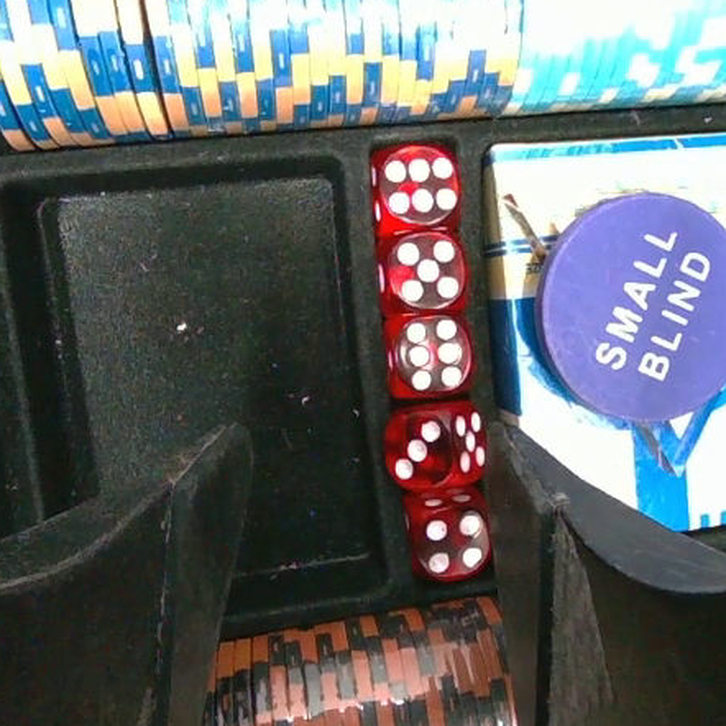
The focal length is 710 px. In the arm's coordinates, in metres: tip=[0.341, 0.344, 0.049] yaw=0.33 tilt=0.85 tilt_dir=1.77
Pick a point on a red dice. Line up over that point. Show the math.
Red dice: pixel (444, 513)
Where the gripper would land: (357, 431)
Gap right in the picture ~ 0.019 m
Gap up in the picture ~ -0.017 m
Picture right, in the arm's axes = (cos(yaw), sin(yaw)) = (cos(0.33), sin(0.33)) = (0.946, 0.324)
Picture up, in the arm's axes = (-sin(yaw), cos(yaw)) = (-0.324, 0.946)
Move = gap right * picture right + gap up * picture up = 0.019 * (0.946, 0.324) + (-0.017) * (-0.324, 0.946) = (0.023, -0.010) m
New position = tip + move = (0.341, 0.344) + (0.023, -0.010) = (0.364, 0.334) m
Distance to move = sqrt(0.023**2 + (-0.010)**2) = 0.025 m
Lined up before moving (within 0.02 m)? 0.025 >= 0.02, so no
